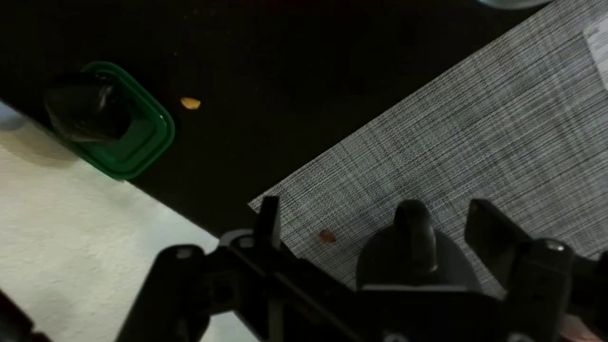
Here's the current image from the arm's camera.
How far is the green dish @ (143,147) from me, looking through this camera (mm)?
Roughly 319 millimeters.
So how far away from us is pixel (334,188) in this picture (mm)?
I'd say 338 millimeters.
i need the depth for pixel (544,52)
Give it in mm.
286 millimeters or so.
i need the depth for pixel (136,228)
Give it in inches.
Roughly 13.5 inches from the viewpoint.
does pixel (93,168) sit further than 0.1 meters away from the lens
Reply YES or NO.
YES
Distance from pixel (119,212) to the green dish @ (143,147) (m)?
Close to 0.074 meters.
